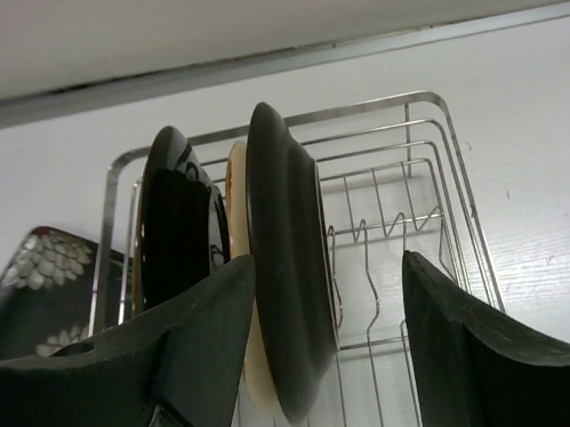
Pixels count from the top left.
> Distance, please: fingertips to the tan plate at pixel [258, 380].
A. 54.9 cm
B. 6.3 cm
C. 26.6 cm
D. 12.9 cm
D
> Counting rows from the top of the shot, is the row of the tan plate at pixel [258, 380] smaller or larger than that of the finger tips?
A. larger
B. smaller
A
